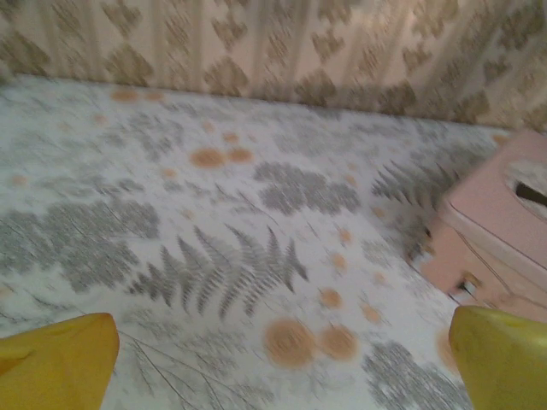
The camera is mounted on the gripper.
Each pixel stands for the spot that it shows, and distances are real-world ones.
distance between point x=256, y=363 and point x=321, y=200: 19.8 centimeters
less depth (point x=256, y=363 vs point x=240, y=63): point x=256, y=363
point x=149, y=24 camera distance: 44.8 centimeters
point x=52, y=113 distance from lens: 42.1 centimeters
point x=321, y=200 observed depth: 38.6 centimeters
